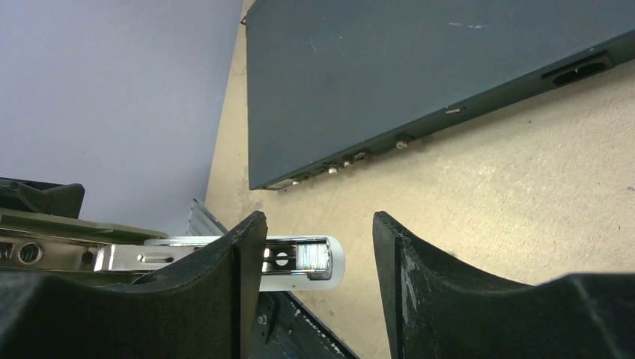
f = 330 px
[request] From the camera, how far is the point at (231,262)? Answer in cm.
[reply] 9
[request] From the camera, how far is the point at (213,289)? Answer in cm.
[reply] 8
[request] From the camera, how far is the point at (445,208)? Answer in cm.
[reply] 27
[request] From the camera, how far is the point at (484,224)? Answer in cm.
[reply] 25
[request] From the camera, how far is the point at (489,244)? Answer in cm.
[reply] 24
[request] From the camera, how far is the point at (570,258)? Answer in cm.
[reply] 20
